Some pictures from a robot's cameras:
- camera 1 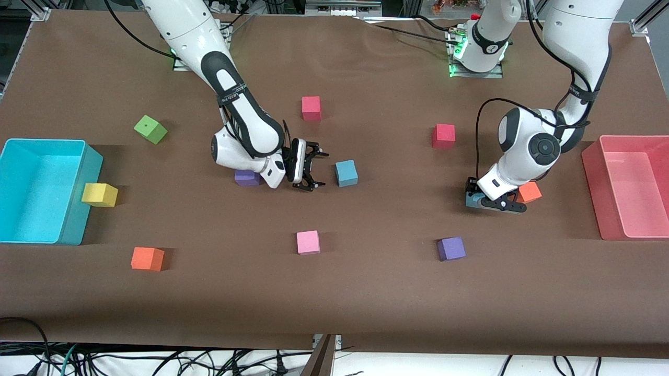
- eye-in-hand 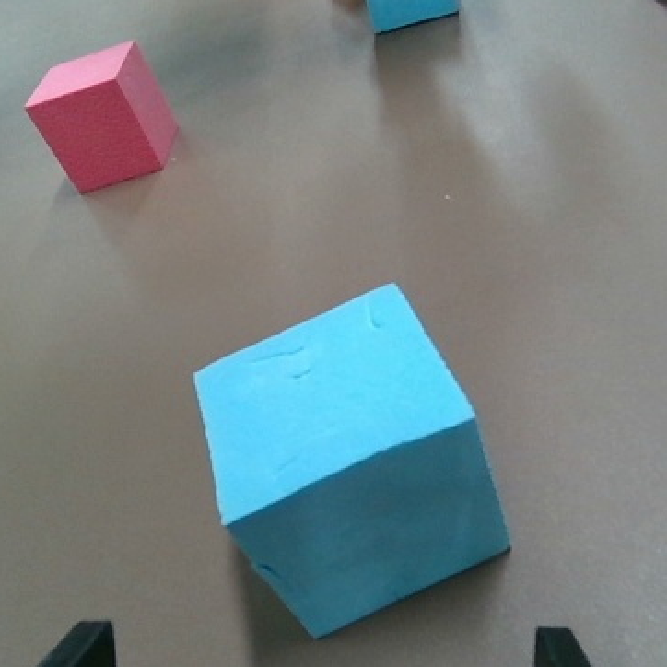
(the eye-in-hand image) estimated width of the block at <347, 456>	6.4 cm
